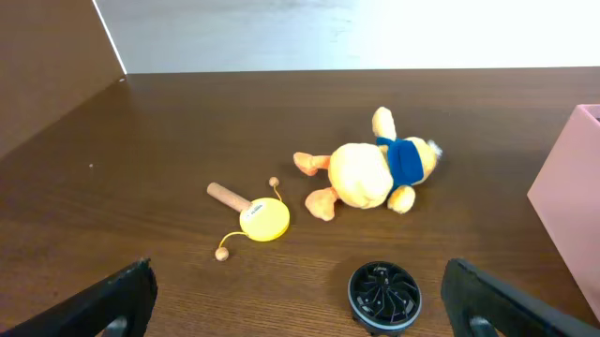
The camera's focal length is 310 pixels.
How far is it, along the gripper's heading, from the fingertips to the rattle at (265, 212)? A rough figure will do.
7 inches
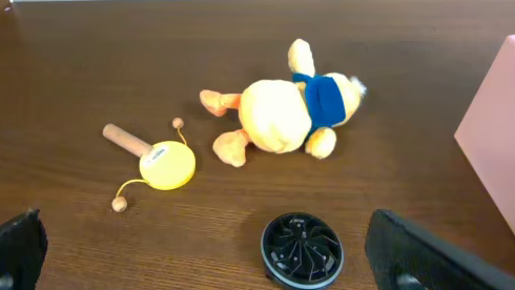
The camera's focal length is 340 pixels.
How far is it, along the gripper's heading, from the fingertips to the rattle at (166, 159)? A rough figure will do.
7 inches
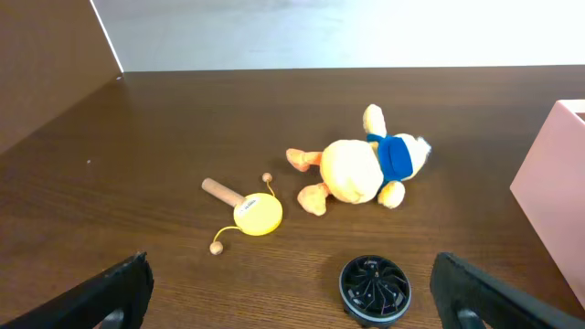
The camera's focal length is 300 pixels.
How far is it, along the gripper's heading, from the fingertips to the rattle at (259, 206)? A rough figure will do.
7 inches
